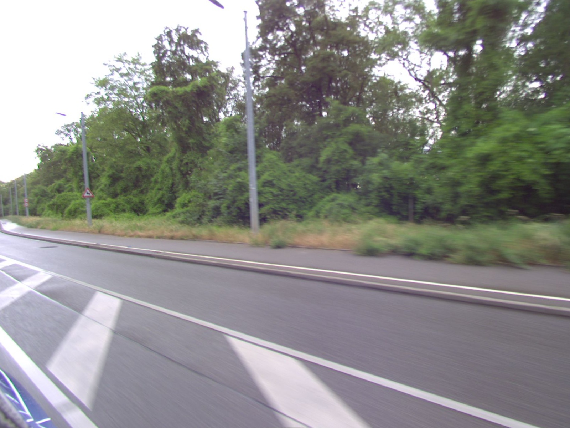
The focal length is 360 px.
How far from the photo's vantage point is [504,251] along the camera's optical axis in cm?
791

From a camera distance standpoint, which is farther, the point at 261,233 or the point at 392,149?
the point at 392,149

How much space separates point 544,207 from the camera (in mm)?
11144

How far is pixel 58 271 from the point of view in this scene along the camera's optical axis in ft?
33.2

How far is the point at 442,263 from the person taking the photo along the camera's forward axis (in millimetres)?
8217

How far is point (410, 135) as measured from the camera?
18213 millimetres

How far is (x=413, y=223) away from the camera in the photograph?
14625 millimetres

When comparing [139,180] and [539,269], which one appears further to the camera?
[139,180]

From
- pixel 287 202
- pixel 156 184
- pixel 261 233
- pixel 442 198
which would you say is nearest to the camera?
pixel 442 198

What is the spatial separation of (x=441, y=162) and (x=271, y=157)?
790 centimetres

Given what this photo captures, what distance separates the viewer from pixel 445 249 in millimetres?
8506

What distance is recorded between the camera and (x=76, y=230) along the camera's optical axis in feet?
92.4

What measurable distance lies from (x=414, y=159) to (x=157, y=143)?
3069cm

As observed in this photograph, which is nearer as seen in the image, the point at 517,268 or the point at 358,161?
the point at 517,268

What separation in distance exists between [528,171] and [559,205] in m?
1.62

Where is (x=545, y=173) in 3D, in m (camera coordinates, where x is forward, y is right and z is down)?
(10.27, 7.72, -1.17)

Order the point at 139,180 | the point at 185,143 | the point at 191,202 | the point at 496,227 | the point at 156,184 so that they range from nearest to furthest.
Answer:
the point at 496,227, the point at 191,202, the point at 185,143, the point at 156,184, the point at 139,180

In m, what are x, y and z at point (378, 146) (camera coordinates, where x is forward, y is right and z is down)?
(18.26, 4.84, -3.42)

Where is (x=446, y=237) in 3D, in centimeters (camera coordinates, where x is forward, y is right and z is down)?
(861, 396, 56)

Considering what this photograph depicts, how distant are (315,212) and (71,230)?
2257 centimetres

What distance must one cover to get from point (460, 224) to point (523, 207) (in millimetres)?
2492

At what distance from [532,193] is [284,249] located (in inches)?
314

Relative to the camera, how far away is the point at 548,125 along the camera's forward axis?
11263 mm
